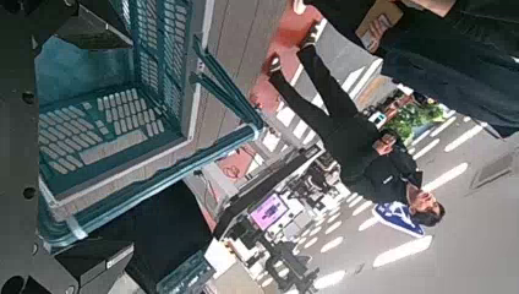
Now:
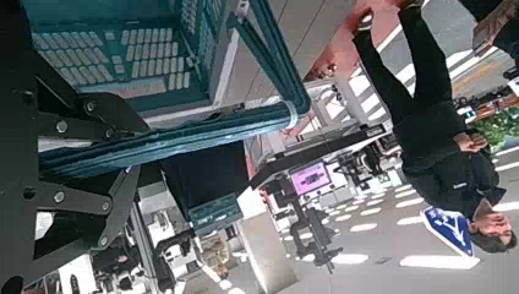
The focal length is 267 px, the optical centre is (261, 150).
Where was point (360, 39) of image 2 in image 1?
[275, 78]
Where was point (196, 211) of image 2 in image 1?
[165, 282]
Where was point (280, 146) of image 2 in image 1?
[233, 189]
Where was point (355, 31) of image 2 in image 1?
[269, 73]
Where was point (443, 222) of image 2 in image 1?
[392, 212]
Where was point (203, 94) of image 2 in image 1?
moved
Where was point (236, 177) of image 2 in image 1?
[199, 232]
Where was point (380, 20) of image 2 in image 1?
[286, 60]
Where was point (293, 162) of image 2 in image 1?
[249, 200]
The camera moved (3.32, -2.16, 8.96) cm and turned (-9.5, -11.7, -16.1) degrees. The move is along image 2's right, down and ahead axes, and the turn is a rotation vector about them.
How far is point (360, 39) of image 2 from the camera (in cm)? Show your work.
In image 1: (275, 78)
Lens distortion: small
With the camera's turn undone = (275, 78) rotated by (9.5, 11.7, 16.1) degrees = (362, 40)
Disparity in x = 362 - 360 = 2 px, too small to triangulate
Depth by eye ~ 206.2 cm
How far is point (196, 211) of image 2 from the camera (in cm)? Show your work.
In image 1: (165, 282)
Lens distortion: small
With the camera's turn undone = (165, 282) rotated by (9.5, 11.7, 16.1) degrees = (203, 205)
Disparity in x = 203 - 196 = 7 px, too small to triangulate
Depth by eye ~ 234.0 cm
